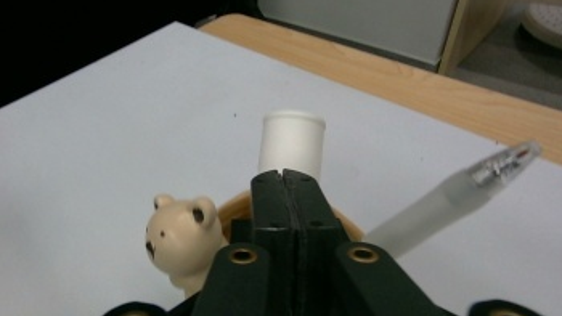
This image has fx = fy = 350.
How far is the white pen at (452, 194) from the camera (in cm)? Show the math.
Physical size ≈ 1.1 cm
Opposite edges: (444, 181), (465, 215)
Size in the image = √((465 - 444)² + (215 - 181)²) = 40 px
Distance = focal length · physical size / size in the image = 350 · 1.1 / 40 = 9.6 cm
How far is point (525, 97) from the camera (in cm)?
120.0
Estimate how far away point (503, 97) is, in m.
0.322
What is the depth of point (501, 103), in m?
0.315
